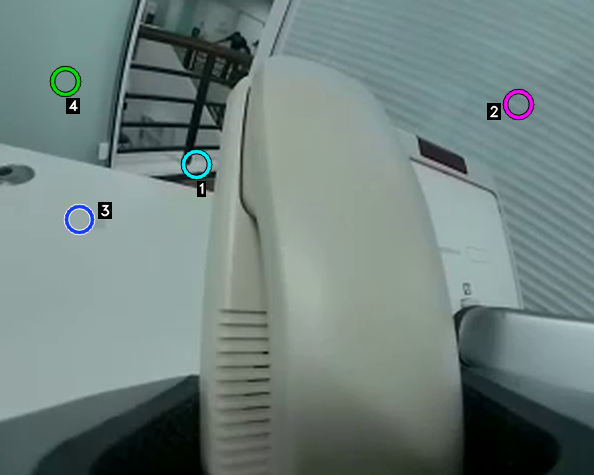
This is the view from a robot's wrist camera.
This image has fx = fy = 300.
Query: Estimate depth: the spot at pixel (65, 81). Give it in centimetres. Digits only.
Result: 97.8
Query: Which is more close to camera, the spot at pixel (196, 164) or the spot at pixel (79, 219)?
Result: spot at pixel (79, 219)
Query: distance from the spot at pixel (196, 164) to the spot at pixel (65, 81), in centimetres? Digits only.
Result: 109.7
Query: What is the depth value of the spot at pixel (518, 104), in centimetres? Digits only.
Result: 43.1
